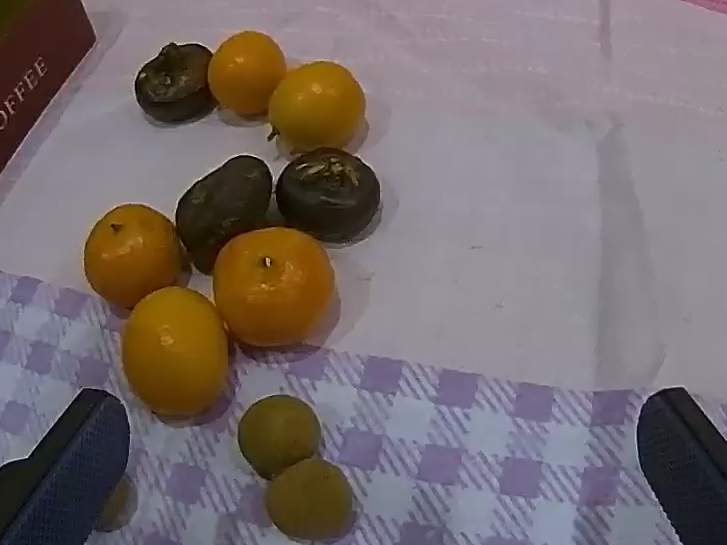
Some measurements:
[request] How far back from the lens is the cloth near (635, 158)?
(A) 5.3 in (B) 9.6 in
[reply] B
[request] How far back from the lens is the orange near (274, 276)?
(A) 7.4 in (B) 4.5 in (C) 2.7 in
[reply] A
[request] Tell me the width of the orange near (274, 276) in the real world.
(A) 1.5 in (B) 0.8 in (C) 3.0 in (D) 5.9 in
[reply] A
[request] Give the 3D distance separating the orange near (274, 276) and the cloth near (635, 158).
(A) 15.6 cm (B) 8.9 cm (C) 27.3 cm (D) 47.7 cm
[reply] A
